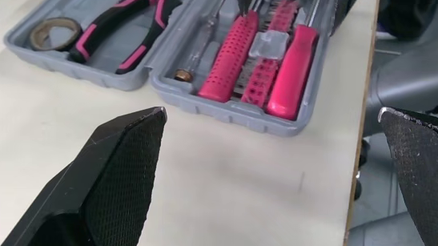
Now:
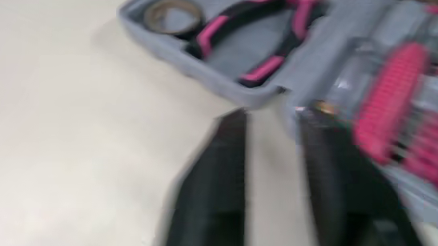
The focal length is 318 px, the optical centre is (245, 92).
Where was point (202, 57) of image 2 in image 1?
[85, 61]
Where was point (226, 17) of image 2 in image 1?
[95, 25]
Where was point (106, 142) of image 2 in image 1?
[19, 142]
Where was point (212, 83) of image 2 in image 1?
[96, 78]
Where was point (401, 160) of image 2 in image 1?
[241, 96]
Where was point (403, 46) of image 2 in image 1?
[241, 14]
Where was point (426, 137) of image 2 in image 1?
[256, 76]
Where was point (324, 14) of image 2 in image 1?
[182, 2]
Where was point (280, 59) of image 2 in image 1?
[145, 47]
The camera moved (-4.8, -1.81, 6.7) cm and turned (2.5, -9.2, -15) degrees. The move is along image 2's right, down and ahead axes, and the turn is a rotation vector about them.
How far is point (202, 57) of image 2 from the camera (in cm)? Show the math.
In image 1: (85, 61)
Lens distortion: small
Corrected for the turn = (85, 61) rotated by (-2.5, 9.2, 15) degrees = (155, 45)
Disparity in x = 155 − 202 = -47 px
Pixels from centre = 155 − 245 = -90 px
Depth = (focal length × move right − pixels from centre × move ahead) / disparity = (318 × (-4.8) − (-90) × 6.7) / (-47) = (-1526.4 − (-603)) / (-47) = -923.4 / (-47) = 19.6 cm
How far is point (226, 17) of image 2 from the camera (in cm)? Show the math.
In image 1: (95, 25)
Lens distortion: small
Corrected for the turn = (95, 25) rotated by (-2.5, 9.2, 15) degrees = (173, 15)
Disparity in x = 173 − 226 = -53 px
Pixels from centre = 173 − 245 = -72 px
Depth = (focal length × move right − pixels from centre × move ahead) / disparity = (318 × (-4.8) − (-72) × 6.7) / (-53) = (-1526.4 − (-482.4)) / (-53) = -1044 / (-53) = 19.7 cm
